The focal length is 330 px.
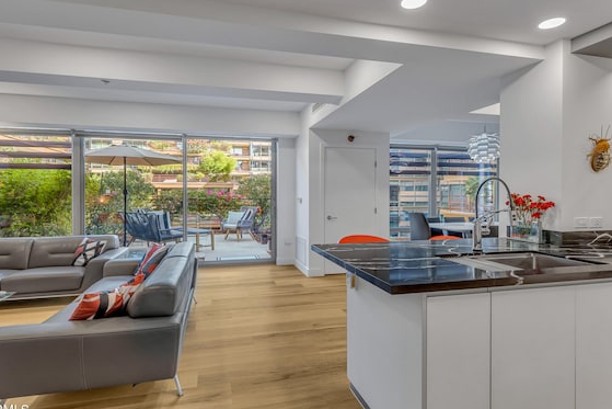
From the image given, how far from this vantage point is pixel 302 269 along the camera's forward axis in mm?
5554

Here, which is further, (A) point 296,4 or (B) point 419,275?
(A) point 296,4

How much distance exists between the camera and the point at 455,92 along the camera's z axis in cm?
339

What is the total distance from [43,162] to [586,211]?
6817 mm

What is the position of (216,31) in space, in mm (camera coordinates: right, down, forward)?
(-594, -1144, 2154)

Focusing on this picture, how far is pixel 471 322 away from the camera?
1.50 metres

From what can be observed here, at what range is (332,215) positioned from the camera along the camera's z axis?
5343 millimetres

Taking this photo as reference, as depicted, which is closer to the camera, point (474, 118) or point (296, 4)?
point (296, 4)

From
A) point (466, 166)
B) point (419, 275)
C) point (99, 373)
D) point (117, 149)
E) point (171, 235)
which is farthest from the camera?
point (466, 166)

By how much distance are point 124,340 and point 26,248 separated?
10.4 feet

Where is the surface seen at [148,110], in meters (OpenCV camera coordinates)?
(-2.39, -1.43, 4.96)

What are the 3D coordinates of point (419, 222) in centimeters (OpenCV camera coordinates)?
(182, 28, 534)

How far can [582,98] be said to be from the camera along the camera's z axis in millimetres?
2531

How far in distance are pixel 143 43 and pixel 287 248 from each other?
405 centimetres

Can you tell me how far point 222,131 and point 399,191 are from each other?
384 centimetres

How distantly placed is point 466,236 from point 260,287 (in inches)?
144

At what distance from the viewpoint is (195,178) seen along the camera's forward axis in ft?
19.4

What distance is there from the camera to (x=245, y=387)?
2.28 metres

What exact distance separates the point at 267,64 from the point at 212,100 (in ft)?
5.49

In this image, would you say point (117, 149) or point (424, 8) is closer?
point (424, 8)

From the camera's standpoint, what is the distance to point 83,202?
5.34m

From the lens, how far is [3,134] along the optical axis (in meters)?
5.04

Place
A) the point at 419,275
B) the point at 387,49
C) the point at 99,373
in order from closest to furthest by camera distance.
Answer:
the point at 419,275
the point at 99,373
the point at 387,49
